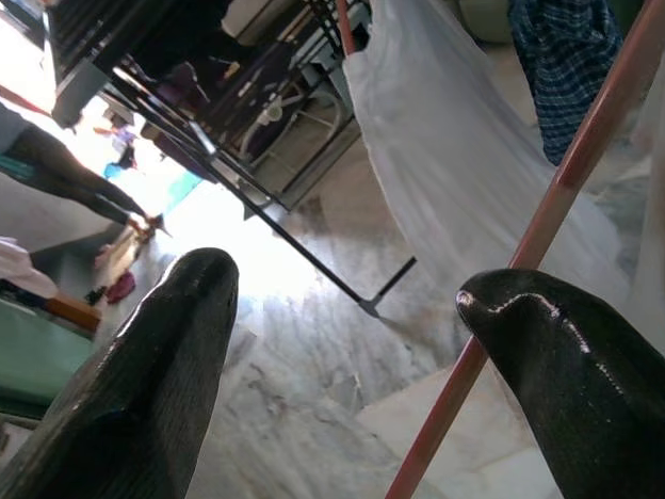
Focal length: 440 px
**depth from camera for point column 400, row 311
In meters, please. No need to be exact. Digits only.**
1.09

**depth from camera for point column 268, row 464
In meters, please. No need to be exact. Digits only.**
1.09

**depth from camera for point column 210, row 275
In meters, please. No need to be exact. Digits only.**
0.08

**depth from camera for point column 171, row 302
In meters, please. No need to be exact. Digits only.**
0.07

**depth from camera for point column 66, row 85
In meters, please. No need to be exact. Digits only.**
0.38

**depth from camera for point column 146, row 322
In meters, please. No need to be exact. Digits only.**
0.07

